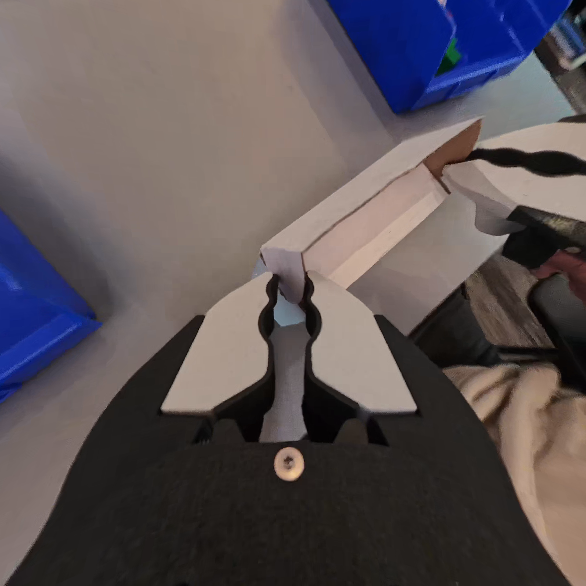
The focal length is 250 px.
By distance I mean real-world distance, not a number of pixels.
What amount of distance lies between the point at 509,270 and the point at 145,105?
158.8 cm

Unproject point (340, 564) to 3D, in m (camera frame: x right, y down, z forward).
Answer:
(0.007, 0.042, 0.038)

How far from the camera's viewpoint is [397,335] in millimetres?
85

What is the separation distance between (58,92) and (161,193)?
0.13 metres

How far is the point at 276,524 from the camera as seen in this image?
0.04 metres

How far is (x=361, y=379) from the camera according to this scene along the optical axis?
70mm

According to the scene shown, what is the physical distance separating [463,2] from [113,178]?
535mm

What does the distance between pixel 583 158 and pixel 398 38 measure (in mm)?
255

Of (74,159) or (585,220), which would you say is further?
(74,159)

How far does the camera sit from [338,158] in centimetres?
29.7

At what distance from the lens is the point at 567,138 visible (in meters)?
0.15

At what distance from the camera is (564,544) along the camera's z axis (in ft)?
0.77

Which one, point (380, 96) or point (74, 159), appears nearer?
point (74, 159)

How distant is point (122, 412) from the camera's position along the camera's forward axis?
0.06 metres

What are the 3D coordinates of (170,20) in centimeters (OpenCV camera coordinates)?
(-13.6, -30.2, 27.3)

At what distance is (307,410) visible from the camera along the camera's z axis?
0.788ft

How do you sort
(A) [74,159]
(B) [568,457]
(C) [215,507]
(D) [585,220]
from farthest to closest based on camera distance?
(B) [568,457], (A) [74,159], (D) [585,220], (C) [215,507]
